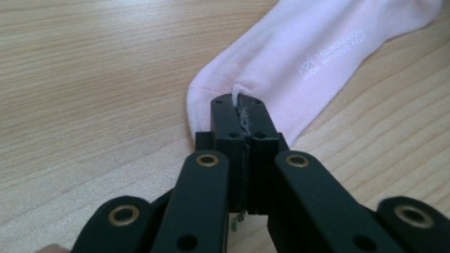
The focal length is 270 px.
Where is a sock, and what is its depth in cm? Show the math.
Location: (324, 39)
Opposite edges: (275, 5), (343, 83)
Apparent size = √((343 − 275)² + (83 − 5)²) = 103 px
Real size ≈ 5.7 cm
Distance = focal length × real size ÷ apparent size = 270 × 5.7 ÷ 103 = 14.9 cm
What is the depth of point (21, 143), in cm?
10.0
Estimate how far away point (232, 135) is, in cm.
8.1
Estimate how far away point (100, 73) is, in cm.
12.0
